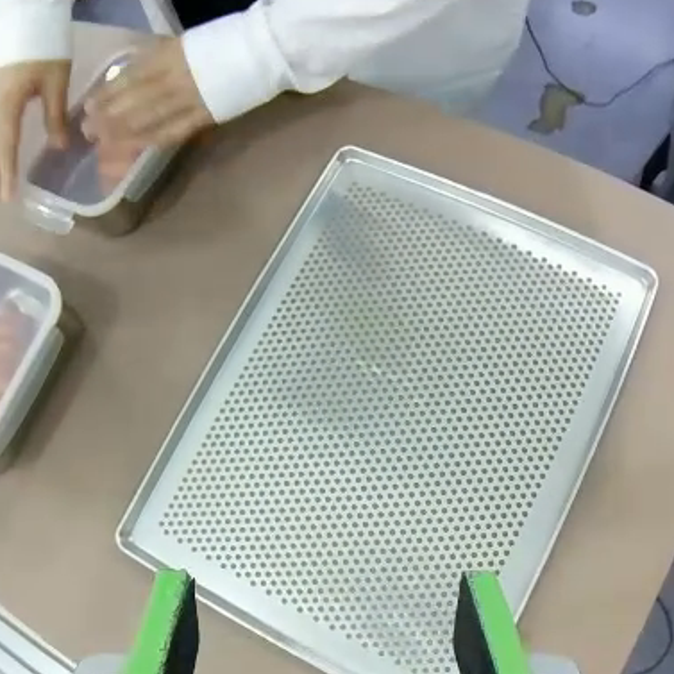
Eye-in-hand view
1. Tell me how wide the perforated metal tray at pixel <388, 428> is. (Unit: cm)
31.0 centimeters
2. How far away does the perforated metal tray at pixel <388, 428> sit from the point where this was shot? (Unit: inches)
19.8 inches
